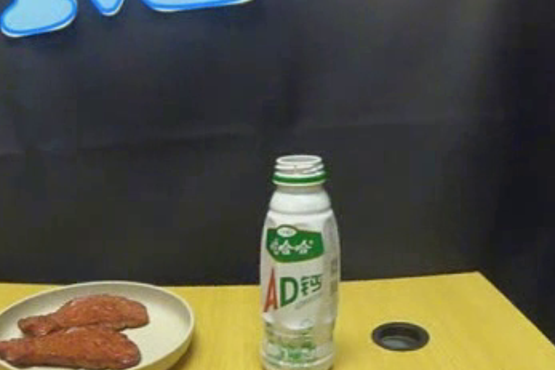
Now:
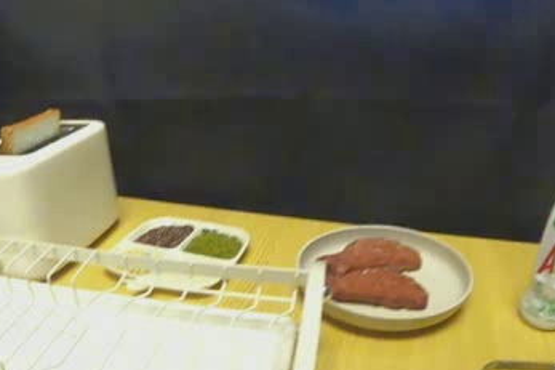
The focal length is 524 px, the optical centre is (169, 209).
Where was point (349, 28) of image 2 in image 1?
[74, 68]
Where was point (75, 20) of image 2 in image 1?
out of view
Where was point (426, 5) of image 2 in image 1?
[150, 31]
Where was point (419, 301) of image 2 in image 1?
[127, 359]
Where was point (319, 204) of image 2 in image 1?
[57, 266]
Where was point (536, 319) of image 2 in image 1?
[278, 369]
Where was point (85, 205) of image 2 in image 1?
out of view
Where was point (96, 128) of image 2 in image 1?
out of view
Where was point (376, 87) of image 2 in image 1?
[96, 128]
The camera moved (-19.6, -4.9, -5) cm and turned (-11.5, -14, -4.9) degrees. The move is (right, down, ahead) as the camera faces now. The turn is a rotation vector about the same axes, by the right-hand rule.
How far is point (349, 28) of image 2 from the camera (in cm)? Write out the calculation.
Same point in image 1: (74, 68)
Lens distortion: too large to triangulate
Depth by eye ~ 61.7 cm
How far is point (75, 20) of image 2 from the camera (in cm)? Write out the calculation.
Same point in image 1: out of view, so can't triangulate
Depth by eye ~ 76.2 cm
